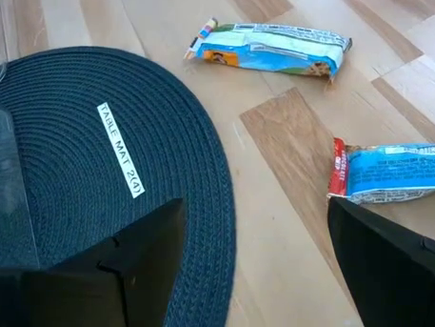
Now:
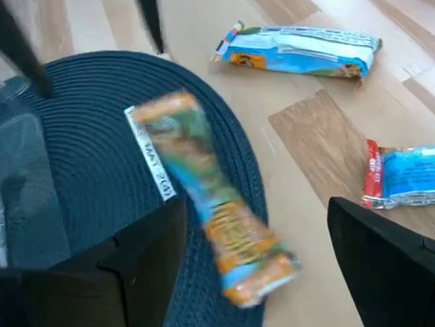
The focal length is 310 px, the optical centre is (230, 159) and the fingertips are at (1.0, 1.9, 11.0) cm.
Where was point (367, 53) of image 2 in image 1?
[337, 52]
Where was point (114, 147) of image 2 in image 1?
[86, 144]
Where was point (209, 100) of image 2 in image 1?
[182, 97]
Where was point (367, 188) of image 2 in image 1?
[332, 186]
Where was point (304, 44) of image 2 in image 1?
[275, 42]
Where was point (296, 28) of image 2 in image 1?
[268, 25]
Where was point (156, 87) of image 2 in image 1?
[130, 84]
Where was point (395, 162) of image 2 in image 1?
[359, 160]
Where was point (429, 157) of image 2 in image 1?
[392, 155]
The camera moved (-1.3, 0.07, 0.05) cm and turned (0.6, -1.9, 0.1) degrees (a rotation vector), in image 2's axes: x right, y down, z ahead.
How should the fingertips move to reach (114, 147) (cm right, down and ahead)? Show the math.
In image 1: (86, 144)
Lens distortion: small
Without the rotation = (86, 144) rotated by (-0.6, 1.9, -0.1) degrees = (98, 148)
Parallax in x = 98 - 114 = -16 px
Pixels from centre = 98 - 230 = -132 px
Depth = (focal length * move right - pixels from centre * move ahead) / parallax = (310 * (-1.3) - (-132) * 0.05) / (-16) = (-403 - (-6.6)) / (-16) = -396.4 / (-16) = 24.8 cm
Right of the camera = (x - centre x) * depth / focal length = (114 - 230) * 24.8 / 310 = -9.3 cm
Down from the camera = (y - centre y) * depth / focal length = (147 - 159) * 24.8 / 310 = -1.0 cm
From the fingertips = (right, down, depth) - fingertips = (-9.3, -1.0, 24.8) - (1.0, 1.9, 11.0) = (-10.3, -2.9, 13.8) cm
Between the fingers? no
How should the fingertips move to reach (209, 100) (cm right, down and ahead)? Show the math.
In image 1: (182, 97)
Lens distortion: small
Without the rotation = (182, 97) rotated by (-0.6, 1.9, -0.1) degrees = (192, 101)
Parallax in x = 192 - 209 = -17 px
Pixels from centre = 192 - 230 = -38 px
Depth = (focal length * move right - pixels from centre * move ahead) / parallax = (310 * (-1.3) - (-38) * 0.05) / (-17) = (-403 - (-1.9)) / (-17) = -401.1 / (-17) = 23.6 cm
Right of the camera = (x - centre x) * depth / focal length = (209 - 230) * 23.6 / 310 = -1.6 cm
Down from the camera = (y - centre y) * depth / focal length = (100 - 159) * 23.6 / 310 = -4.5 cm
From the fingertips = (right, down, depth) - fingertips = (-1.6, -4.5, 23.6) - (1.0, 1.9, 11.0) = (-2.6, -6.4, 12.6) cm
Between the fingers? no
